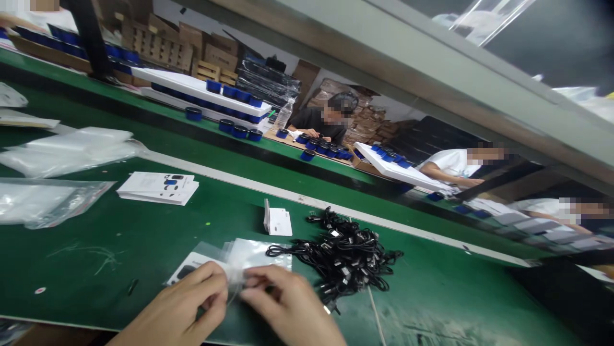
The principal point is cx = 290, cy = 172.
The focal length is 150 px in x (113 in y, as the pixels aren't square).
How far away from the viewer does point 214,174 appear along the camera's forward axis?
1.302ft

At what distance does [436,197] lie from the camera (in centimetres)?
94.6

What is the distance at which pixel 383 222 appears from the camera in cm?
48.0

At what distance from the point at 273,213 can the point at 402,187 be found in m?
0.831

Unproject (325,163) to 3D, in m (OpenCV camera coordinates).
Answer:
(0.175, -0.062, 0.742)

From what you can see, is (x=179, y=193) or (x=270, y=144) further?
(x=270, y=144)

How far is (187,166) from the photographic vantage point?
0.388 meters

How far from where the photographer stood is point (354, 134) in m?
4.153

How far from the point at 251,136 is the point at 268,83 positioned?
7.194 ft

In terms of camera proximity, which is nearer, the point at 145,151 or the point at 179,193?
the point at 179,193

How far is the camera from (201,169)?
39.8 centimetres

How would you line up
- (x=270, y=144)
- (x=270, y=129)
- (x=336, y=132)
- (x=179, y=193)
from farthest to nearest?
(x=336, y=132), (x=270, y=129), (x=270, y=144), (x=179, y=193)

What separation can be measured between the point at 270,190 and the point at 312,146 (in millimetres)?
507

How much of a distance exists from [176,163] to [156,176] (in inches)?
3.07

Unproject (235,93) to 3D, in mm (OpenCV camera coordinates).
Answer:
(-243, -468, 669)

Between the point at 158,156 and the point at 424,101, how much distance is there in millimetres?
876

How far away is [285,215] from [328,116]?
90.4 cm

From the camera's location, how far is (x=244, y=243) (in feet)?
0.910

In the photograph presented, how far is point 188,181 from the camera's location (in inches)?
13.19

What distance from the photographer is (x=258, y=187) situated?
412 mm

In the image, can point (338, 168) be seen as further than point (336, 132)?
No

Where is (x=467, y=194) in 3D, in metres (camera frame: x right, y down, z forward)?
(1.219, 0.196, 1.023)

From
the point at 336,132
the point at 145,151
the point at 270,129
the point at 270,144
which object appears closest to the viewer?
the point at 145,151
